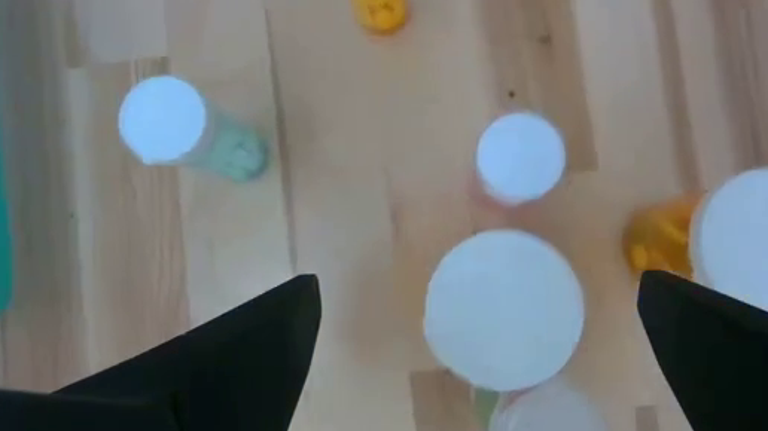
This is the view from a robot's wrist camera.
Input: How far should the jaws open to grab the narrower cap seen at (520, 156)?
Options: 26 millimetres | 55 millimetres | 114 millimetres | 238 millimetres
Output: 26 millimetres
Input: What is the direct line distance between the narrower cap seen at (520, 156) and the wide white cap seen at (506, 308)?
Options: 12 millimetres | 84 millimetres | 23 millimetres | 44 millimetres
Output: 44 millimetres
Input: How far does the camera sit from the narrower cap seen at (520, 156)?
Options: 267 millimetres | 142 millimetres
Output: 142 millimetres
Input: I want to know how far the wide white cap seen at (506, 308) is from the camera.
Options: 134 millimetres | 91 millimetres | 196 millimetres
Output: 134 millimetres
